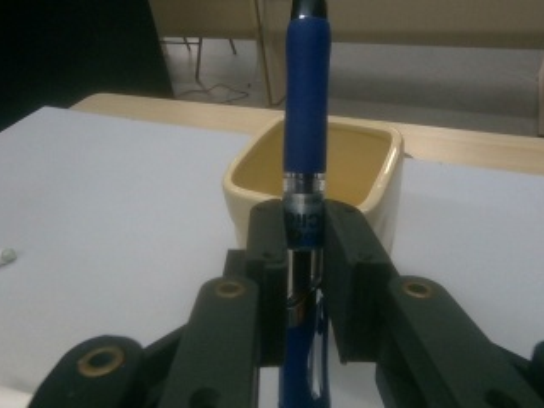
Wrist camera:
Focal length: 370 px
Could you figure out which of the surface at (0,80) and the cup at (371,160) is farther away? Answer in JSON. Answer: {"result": "surface at (0,80)"}
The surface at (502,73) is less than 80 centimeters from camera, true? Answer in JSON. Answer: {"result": false}
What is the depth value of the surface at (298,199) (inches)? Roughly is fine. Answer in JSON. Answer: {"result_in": 4}
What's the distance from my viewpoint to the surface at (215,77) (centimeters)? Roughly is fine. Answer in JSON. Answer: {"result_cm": 223}
